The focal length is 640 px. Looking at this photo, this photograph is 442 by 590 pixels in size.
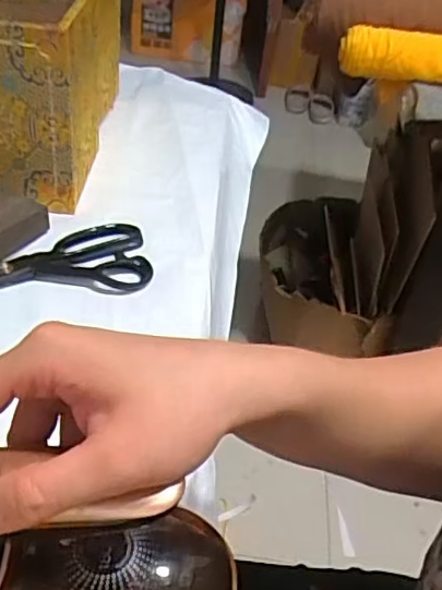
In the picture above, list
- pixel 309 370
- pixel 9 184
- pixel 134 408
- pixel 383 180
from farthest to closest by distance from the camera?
pixel 383 180
pixel 9 184
pixel 309 370
pixel 134 408

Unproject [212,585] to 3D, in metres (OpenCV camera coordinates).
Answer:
(-0.005, 0.143, 0.317)

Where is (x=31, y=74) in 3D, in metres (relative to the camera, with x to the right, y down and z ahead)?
(-0.165, -0.191, 0.551)

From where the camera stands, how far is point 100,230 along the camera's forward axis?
0.604 m

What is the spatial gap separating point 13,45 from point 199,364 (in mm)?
399

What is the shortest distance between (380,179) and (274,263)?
0.314 metres

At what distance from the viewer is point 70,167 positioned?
613mm

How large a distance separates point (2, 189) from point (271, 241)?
103.7 centimetres

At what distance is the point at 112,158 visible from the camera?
2.389ft

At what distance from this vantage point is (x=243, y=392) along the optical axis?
26.8cm

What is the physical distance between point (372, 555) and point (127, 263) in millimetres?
332

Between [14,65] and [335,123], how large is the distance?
233.4cm

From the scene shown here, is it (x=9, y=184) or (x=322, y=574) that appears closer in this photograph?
(x=322, y=574)

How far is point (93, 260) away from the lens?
0.575 meters

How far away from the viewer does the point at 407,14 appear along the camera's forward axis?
0.967m

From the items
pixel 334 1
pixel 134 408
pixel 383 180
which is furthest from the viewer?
pixel 383 180

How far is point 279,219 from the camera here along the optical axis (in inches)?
62.16

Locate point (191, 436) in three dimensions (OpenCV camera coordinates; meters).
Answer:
(-0.011, 0.054, 0.244)

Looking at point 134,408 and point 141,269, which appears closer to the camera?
point 134,408

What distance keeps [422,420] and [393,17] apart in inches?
31.38

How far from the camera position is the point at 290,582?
51.9cm

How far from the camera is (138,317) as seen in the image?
0.551 m

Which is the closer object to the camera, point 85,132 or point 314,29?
point 85,132
